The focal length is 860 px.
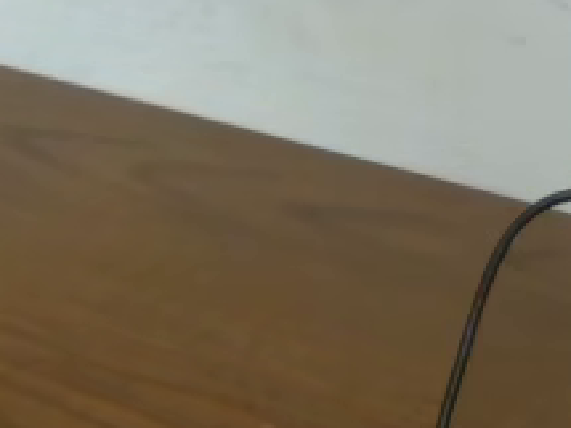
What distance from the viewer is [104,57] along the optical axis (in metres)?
0.644

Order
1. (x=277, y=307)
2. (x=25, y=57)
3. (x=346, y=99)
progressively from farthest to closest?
1. (x=25, y=57)
2. (x=346, y=99)
3. (x=277, y=307)

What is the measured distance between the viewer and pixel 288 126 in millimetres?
619

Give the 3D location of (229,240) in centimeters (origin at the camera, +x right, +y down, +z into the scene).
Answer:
(-3.0, 1.6, 49.2)

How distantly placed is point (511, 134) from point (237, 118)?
194mm

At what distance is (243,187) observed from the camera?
1.810 ft

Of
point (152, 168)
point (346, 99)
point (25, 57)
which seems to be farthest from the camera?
point (25, 57)

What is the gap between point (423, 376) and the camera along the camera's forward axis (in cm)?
40.0

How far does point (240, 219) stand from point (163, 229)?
0.047 meters

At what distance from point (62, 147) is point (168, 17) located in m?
0.120

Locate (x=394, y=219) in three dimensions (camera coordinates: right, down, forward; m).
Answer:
(0.069, 0.004, 0.539)

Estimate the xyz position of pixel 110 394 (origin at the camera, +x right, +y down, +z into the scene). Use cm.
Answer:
(-7.2, 7.6, 36.7)

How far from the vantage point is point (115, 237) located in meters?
0.480

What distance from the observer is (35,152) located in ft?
1.838

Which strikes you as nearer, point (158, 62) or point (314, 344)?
point (314, 344)

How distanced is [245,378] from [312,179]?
0.710ft

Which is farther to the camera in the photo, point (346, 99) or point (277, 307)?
point (346, 99)

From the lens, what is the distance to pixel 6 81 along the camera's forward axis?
2.153 feet

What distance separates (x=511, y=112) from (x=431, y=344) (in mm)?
204

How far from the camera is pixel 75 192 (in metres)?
0.521

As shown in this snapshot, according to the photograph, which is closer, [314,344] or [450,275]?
[314,344]

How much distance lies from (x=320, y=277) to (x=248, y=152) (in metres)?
0.157

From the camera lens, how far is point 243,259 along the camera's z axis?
476 millimetres
